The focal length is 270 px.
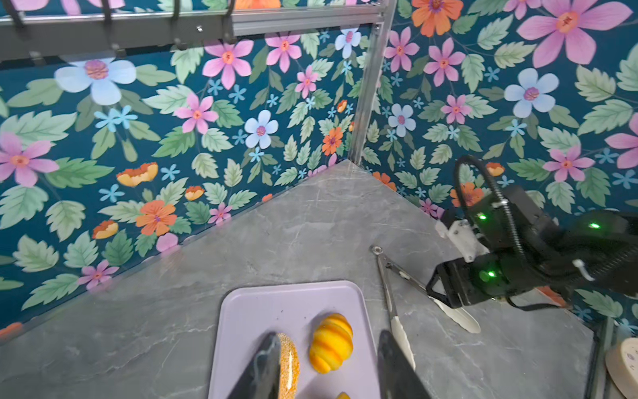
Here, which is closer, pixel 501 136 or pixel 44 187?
pixel 44 187

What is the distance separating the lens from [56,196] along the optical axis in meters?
0.424

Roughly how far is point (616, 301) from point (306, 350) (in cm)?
63.8

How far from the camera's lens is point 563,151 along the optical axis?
1.655 feet

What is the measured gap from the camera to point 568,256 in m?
0.273

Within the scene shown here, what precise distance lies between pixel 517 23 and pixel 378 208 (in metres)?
0.463

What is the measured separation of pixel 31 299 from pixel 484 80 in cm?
92.3

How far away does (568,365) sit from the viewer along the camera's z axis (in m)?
0.487

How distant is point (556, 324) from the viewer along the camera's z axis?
54.0 centimetres

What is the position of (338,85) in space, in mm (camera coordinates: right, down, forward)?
(52, -283, 703)

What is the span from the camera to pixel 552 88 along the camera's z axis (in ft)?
1.550

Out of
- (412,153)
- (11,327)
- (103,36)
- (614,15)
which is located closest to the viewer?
(103,36)

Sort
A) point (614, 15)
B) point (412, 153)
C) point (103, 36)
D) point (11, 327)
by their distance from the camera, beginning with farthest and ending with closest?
point (412, 153), point (11, 327), point (614, 15), point (103, 36)

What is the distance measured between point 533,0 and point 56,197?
831 mm

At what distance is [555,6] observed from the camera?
424 millimetres

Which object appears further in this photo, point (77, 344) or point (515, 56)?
point (515, 56)

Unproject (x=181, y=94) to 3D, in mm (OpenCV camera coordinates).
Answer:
(-232, -167, 464)

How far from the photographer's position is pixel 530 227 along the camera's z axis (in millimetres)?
312

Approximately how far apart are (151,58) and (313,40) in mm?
319

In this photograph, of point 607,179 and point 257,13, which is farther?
point 607,179

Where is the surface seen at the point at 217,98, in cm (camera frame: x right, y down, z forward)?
(-18.9, -17.7, 50.9)

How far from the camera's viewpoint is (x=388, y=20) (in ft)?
2.134

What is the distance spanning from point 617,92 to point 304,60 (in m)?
0.562
